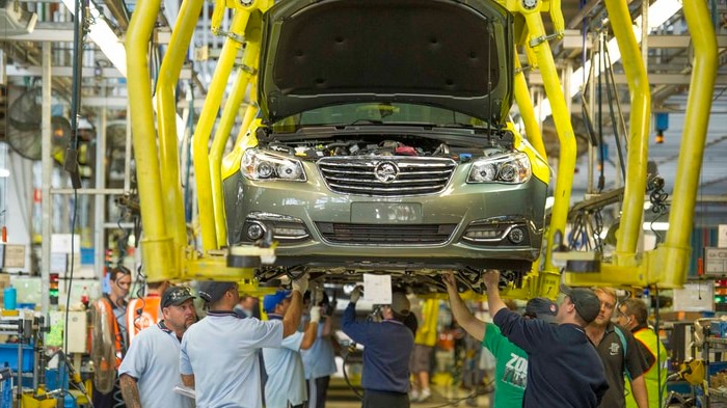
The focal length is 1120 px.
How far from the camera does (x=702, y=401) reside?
27.1 ft

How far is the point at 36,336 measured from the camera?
27.1 feet

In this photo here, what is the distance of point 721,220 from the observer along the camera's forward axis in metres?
12.8

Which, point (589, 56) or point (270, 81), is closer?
point (270, 81)

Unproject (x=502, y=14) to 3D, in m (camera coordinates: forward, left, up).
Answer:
(6.17, -0.76, 1.05)

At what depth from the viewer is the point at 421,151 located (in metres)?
6.03

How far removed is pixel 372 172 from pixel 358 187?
103 millimetres

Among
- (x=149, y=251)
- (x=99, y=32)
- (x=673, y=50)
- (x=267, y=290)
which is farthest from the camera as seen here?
(x=673, y=50)

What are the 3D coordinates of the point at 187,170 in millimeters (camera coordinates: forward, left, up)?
(13133, 2060, 389)

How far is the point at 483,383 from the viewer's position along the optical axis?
59.4 feet

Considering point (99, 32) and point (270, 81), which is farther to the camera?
point (99, 32)

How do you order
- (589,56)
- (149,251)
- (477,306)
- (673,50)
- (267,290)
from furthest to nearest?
1. (477,306)
2. (673,50)
3. (589,56)
4. (267,290)
5. (149,251)

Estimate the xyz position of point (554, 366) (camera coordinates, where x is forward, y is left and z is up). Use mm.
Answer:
(5785, -982, -841)

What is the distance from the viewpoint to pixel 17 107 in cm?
1310

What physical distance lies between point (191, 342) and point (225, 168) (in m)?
1.07

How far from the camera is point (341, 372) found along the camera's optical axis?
1830 cm

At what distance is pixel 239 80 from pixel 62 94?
8.70 meters

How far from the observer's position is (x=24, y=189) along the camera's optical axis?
56.3 feet

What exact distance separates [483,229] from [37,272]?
14.5 m

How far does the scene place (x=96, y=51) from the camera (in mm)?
14203

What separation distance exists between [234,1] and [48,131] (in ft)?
20.7

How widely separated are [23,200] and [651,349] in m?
11.7

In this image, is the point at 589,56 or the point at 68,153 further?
the point at 589,56
